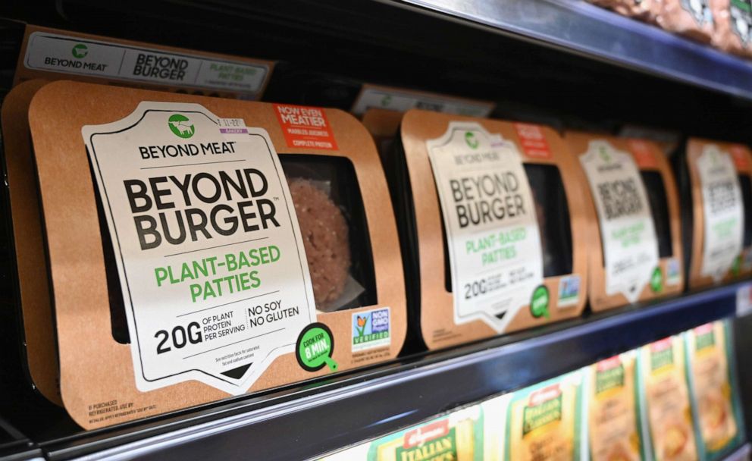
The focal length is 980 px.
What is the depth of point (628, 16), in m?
0.69
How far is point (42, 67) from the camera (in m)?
0.55
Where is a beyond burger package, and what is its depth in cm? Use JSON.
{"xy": [207, 248], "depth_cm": 52.1}
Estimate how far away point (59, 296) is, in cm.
46.7
